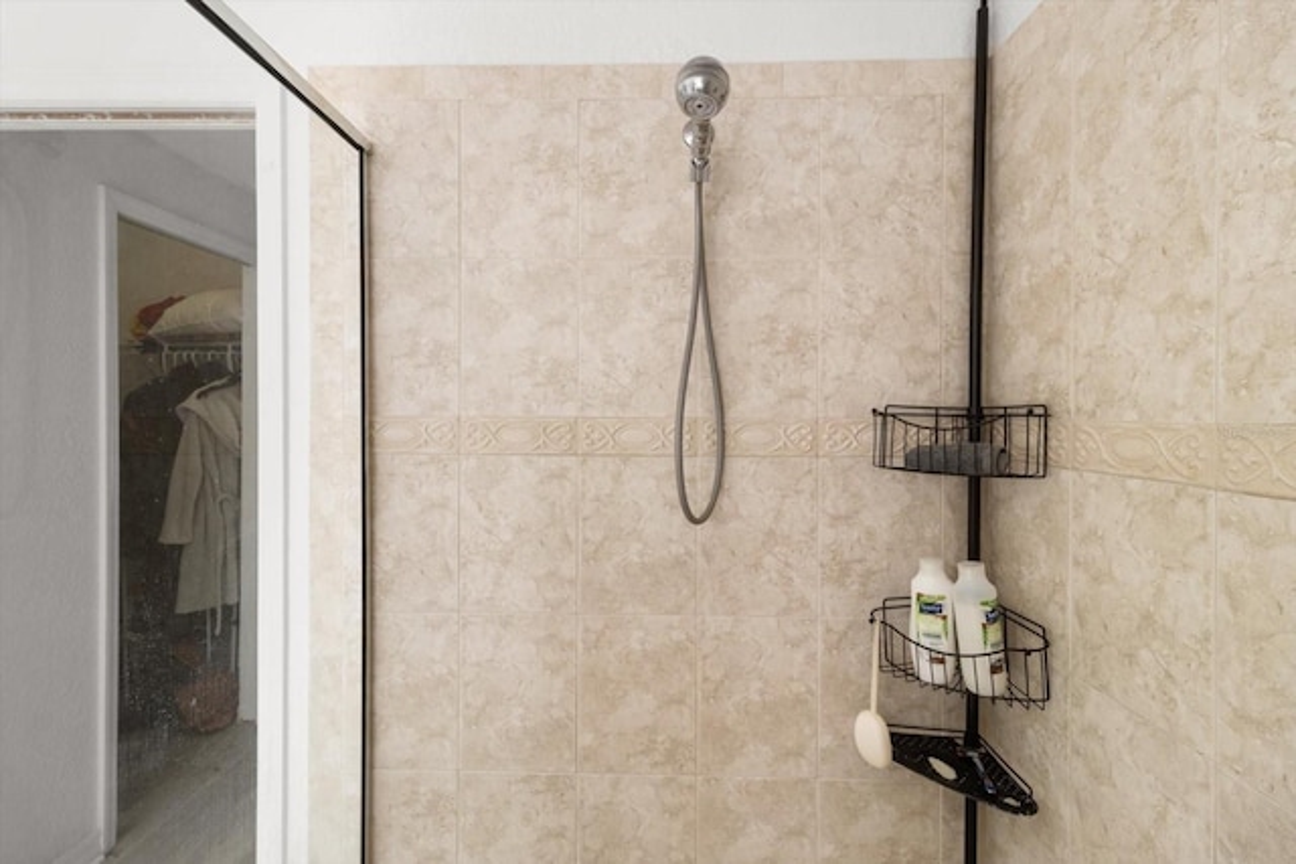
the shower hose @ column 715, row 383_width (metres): 0.07
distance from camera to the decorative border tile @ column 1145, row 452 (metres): 1.05
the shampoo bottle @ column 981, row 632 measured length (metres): 0.24
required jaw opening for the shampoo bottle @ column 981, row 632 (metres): 0.08
